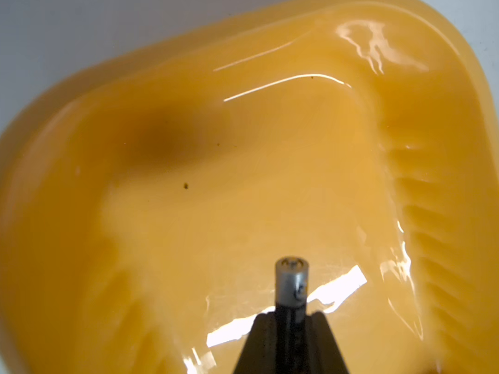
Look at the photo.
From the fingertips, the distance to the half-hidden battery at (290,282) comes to 19 mm.
